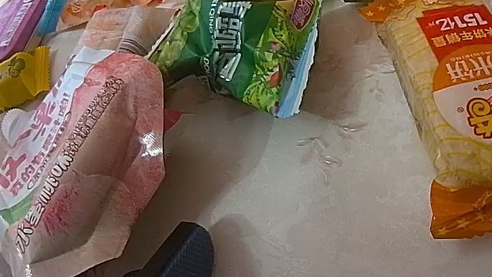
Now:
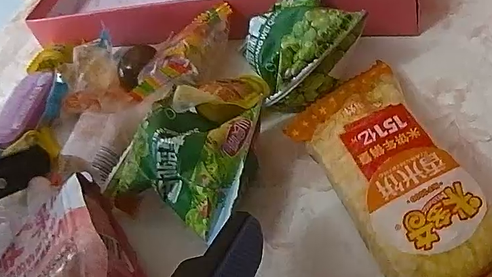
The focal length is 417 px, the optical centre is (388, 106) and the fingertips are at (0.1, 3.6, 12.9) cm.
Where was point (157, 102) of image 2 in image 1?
out of view
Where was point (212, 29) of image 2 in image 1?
out of view
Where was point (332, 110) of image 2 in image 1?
out of view
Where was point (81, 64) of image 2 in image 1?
out of view
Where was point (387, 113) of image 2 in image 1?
[468, 9]
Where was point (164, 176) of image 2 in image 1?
[222, 47]
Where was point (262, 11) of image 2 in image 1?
out of view
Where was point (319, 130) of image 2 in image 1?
[396, 13]
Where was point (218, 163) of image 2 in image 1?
[287, 31]
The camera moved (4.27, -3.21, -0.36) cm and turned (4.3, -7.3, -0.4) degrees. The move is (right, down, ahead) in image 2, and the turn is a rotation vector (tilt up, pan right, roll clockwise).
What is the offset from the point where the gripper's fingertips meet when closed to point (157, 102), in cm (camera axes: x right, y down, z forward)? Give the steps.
In image 1: out of view, so can't triangulate
Depth ~ 14.4 cm
Right of the camera ~ -8.9 cm
Down from the camera ~ -0.2 cm
Offset = (right, down, depth) - fingertips = (-8.9, -0.2, 14.4) - (0.1, 3.6, 12.9) = (-9.0, -3.8, 1.5) cm
Between the fingers? no
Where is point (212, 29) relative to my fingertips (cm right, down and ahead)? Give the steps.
In image 1: out of view, so can't triangulate
Depth ~ 18.3 cm
Right of the camera ~ -8.4 cm
Down from the camera ~ -3.7 cm
Offset = (right, down, depth) - fingertips = (-8.4, -3.7, 18.3) - (0.1, 3.6, 12.9) = (-8.5, -7.3, 5.4) cm
Between the fingers? no
